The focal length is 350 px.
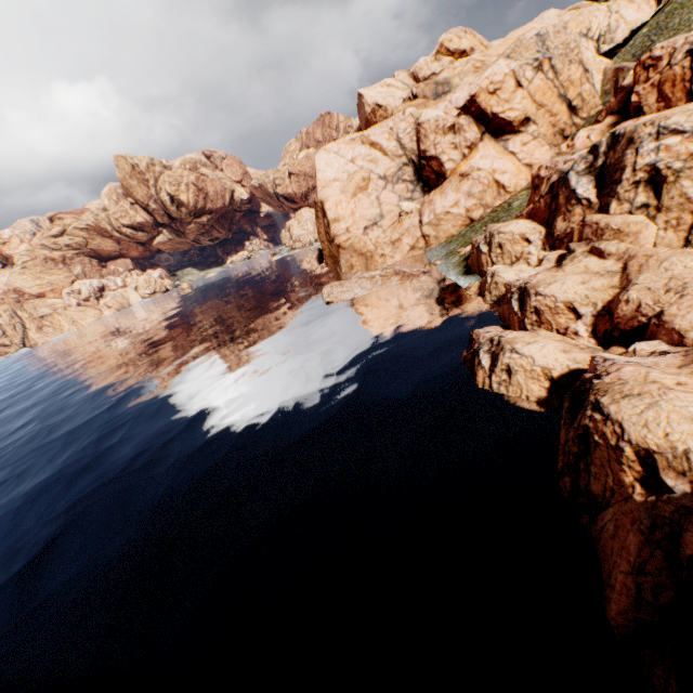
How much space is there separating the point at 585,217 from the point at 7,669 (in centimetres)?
3746

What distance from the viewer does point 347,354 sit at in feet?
92.5

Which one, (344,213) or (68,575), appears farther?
(344,213)

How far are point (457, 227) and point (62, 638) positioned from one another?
51.9m

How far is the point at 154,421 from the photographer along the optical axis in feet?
94.2

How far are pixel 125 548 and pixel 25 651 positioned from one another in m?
4.24

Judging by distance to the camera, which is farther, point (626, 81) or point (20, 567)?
point (626, 81)

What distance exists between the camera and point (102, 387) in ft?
141

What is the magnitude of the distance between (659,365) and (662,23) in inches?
2979

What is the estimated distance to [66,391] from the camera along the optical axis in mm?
46906

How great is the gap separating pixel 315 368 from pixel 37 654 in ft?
65.3

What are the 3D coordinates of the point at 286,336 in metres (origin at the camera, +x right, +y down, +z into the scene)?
(-6.49, -1.11, 37.44)

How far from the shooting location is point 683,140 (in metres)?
19.6

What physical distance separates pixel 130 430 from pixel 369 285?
2858 centimetres

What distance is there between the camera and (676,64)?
36969mm

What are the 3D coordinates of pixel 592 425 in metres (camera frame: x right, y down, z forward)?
(7.45, 2.38, 10.48)

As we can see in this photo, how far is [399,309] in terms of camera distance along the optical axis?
33625mm

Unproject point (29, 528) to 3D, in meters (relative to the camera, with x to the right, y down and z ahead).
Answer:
(-18.87, 10.87, 20.64)

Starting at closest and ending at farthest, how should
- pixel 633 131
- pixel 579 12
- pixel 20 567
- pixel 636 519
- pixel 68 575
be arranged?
1. pixel 636 519
2. pixel 68 575
3. pixel 20 567
4. pixel 633 131
5. pixel 579 12

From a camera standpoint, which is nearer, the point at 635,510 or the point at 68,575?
the point at 635,510

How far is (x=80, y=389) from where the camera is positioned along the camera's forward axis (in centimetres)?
4547

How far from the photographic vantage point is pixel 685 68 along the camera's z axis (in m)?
36.1

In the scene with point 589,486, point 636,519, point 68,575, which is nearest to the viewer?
point 636,519
